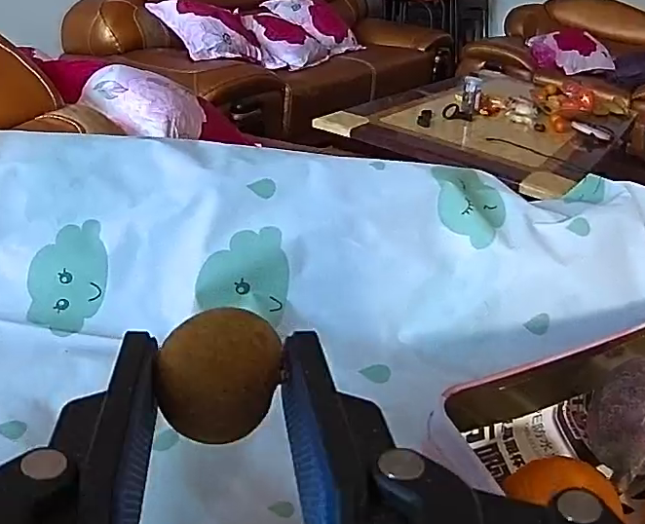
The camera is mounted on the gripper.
1. The round brown fruit at column 219, row 374 closer than 20 cm to the lens? True or false?
true
2. Point column 34, row 164 closer than 10 cm to the lens? True or false?
false
3. Point column 584, row 258 closer than 19 cm to the lens? True or false?
false
4. Point column 77, row 123 closer than 50 cm to the lens? True or false?
false
5. Point column 246, row 362 closer than 22 cm to the lens? True or false?
true
6. Point column 322, row 451 closer than 20 cm to the lens? True or false?
true
